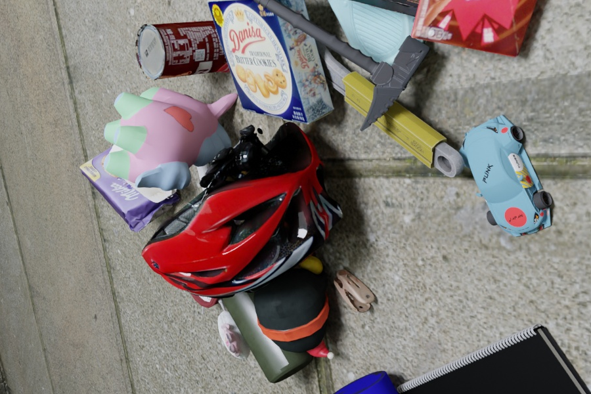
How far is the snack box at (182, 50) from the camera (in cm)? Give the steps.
Edge pixels: (136, 57), (222, 48)
Real size ≈ 11.2 cm
Size in the image = √((222 − 136)² + (57 − 48)²) = 86 px
Focal length ≈ 600 px
Depth = focal length × real size ÷ size in the image = 600 × 11.2 ÷ 86 = 78.1 cm
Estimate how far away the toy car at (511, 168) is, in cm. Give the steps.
Edge pixels: (482, 123), (531, 233)
Real size ≈ 10.7 cm
Size in the image = √((531 − 482)² + (233 − 123)²) = 120 px
Depth = focal length × real size ÷ size in the image = 600 × 10.7 ÷ 120 = 53.5 cm
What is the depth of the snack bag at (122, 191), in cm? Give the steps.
Edge pixels: (101, 152), (157, 215)
Real size ≈ 14.8 cm
Size in the image = √((157 − 101)² + (215 − 152)²) = 84 px
Depth = focal length × real size ÷ size in the image = 600 × 14.8 ÷ 84 = 105.7 cm
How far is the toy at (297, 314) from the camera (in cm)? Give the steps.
Edge pixels: (313, 255), (313, 357)
Real size ≈ 12.9 cm
Size in the image = 357 − 255 = 102 px
Depth = focal length × real size ÷ size in the image = 600 × 12.9 ÷ 102 = 75.9 cm
